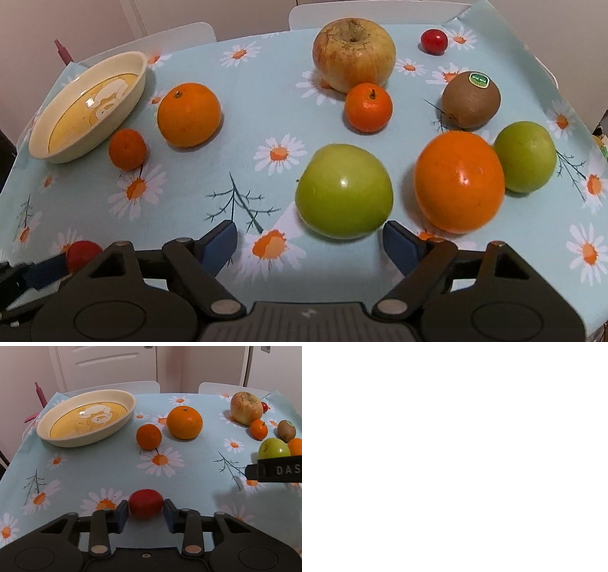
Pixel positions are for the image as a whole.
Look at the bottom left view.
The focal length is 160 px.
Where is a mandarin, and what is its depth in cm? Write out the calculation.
Pixel: (148, 436)
Opposite edges: (146, 424), (151, 450)
Size in the image = √((151 - 146)² + (450 - 424)²) = 26 px
Real size ≈ 3.8 cm
Distance = focal length × real size / size in the image = 160 × 3.8 / 26 = 23.4 cm
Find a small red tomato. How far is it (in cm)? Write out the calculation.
Pixel: (145, 503)
Opposite edges: (143, 489), (149, 518)
Size in the image = √((149 - 143)² + (518 - 489)²) = 30 px
Real size ≈ 2.9 cm
Distance = focal length × real size / size in the image = 160 × 2.9 / 30 = 15.5 cm
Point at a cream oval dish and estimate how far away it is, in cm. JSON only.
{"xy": [48, 439], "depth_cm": 20.9}
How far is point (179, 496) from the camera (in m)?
0.175
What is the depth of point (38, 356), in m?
0.705
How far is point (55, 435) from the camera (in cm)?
26.5
